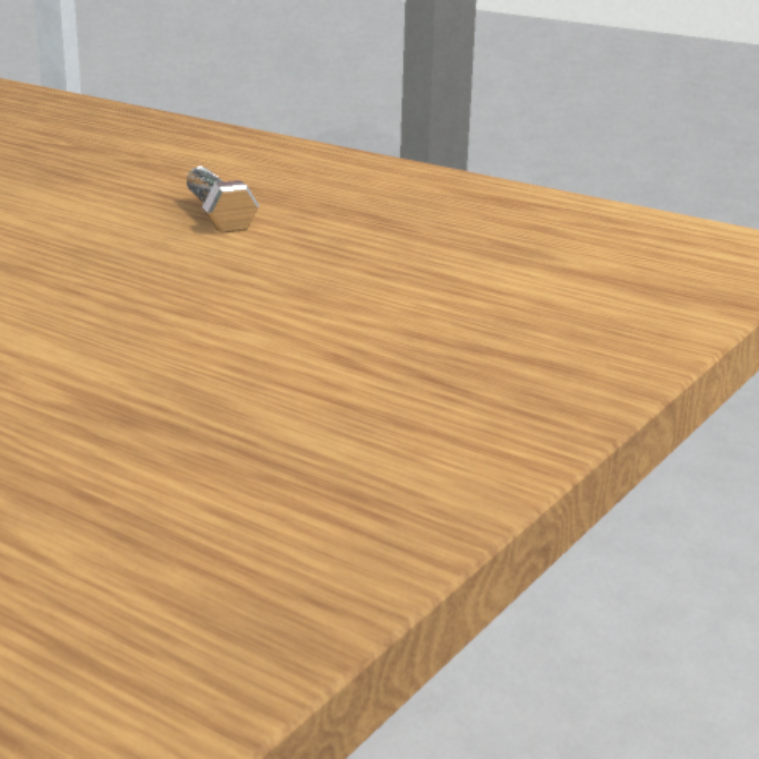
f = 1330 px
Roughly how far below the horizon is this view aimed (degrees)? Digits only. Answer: 25
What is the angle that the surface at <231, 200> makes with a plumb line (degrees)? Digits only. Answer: 0
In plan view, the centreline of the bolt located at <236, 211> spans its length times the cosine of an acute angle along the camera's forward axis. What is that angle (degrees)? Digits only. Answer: 26
